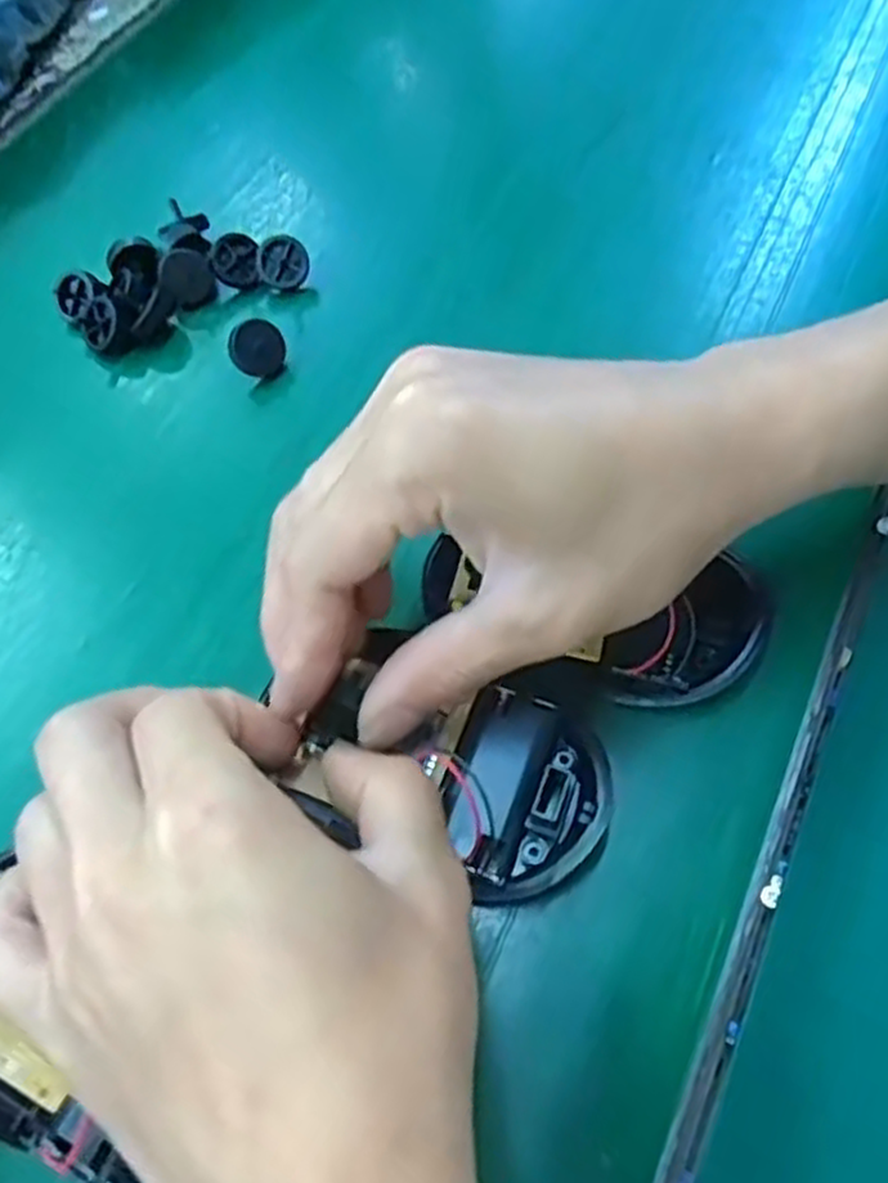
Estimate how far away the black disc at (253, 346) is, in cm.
31.6
